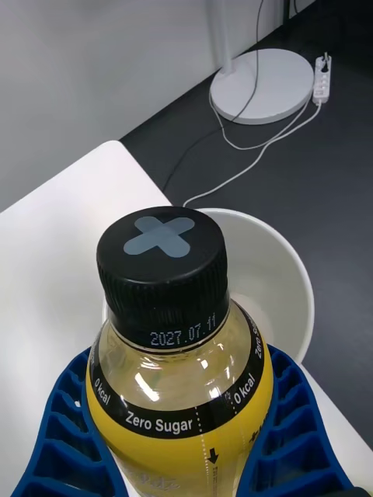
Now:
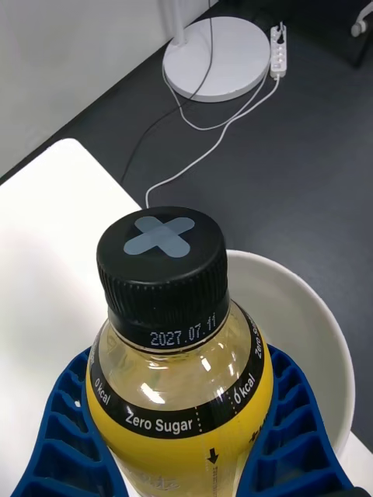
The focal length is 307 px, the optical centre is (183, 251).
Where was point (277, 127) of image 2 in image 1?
[315, 149]
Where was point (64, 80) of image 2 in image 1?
[120, 101]
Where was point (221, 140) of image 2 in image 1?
[259, 160]
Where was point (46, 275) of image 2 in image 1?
[81, 250]
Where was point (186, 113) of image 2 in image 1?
[227, 134]
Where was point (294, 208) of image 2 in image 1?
[328, 227]
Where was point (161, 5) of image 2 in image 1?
[212, 38]
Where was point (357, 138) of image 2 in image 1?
out of view
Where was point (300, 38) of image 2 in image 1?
[345, 67]
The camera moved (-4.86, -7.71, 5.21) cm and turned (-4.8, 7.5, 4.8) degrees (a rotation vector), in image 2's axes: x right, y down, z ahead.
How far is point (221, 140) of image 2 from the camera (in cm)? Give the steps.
In image 1: (259, 160)
Lens distortion: small
Without the rotation = (259, 160) rotated by (4.8, -7.5, -4.8) degrees = (210, 129)
Disparity in x = 210 - 221 = -11 px
Pixels from centre = 210 - 183 = 27 px
Depth = (focal length * move right - pixels from centre * move ahead) / disparity = (307 * (-4.86) - 27 * 5.21) / (-11) = (-1492.02 - 140.67) / (-11) = -1632.69 / (-11) = 148.4 cm
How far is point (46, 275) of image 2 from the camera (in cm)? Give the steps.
In image 1: (81, 250)
Lens distortion: small
Without the rotation = (81, 250) rotated by (4.8, -7.5, -4.8) degrees = (33, 234)
Disparity in y = 234 - 275 = -41 px
Pixels from centre = 234 - 251 = -17 px
Depth = (focal length * move down - pixels from centre * move ahead) / disparity = (307 * (-7.71) - (-17) * 5.21) / (-41) = (-2366.97 - (-88.57)) / (-41) = -2278.4 / (-41) = 55.6 cm
